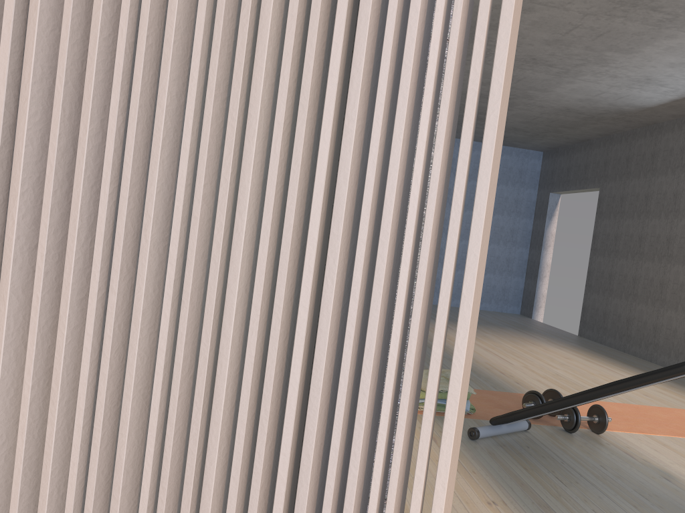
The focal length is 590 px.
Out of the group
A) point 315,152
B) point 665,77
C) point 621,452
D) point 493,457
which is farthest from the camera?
point 665,77

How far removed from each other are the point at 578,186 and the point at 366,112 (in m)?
8.67

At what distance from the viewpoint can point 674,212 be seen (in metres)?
6.56

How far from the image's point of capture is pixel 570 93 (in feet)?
20.6

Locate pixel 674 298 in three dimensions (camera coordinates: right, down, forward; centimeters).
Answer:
(358, 45, 639)

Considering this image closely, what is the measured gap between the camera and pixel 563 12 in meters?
4.23

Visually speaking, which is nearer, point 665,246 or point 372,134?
point 372,134

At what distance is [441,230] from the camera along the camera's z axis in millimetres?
790

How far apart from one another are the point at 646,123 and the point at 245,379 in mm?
7645

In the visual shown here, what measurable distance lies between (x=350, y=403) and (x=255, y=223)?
0.26 metres

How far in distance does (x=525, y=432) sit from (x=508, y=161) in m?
7.18

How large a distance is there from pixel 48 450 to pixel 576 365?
5.83m

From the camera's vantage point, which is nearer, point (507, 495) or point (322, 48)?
point (322, 48)

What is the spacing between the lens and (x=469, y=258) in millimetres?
756

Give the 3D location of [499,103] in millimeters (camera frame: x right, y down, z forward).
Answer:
(197, -192, 744)

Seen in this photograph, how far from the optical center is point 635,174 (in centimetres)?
735

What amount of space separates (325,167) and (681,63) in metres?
5.30

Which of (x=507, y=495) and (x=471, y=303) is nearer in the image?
(x=471, y=303)

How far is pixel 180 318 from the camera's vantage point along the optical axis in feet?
2.34

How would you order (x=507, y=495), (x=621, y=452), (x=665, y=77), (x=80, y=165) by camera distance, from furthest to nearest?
(x=665, y=77) → (x=621, y=452) → (x=507, y=495) → (x=80, y=165)

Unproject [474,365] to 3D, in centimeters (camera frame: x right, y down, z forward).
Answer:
(116, 95, 519)

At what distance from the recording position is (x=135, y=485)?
738 millimetres

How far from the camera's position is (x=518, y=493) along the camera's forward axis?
2.53 meters
